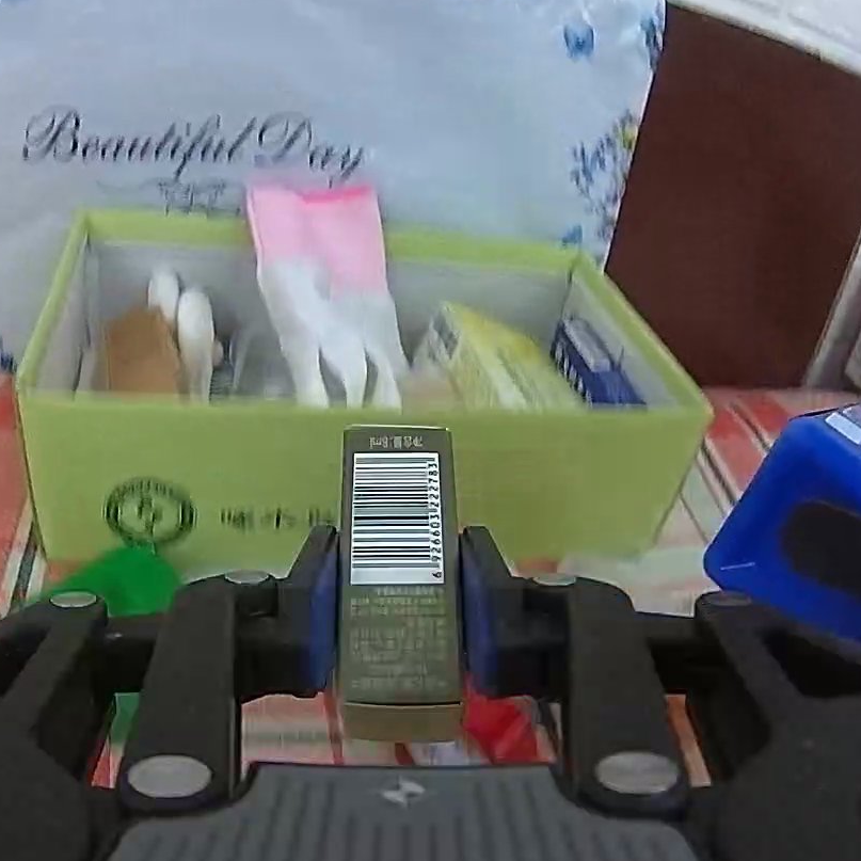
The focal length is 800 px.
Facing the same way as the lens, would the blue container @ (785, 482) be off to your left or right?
Right
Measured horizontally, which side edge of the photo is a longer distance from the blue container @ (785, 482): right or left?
Left
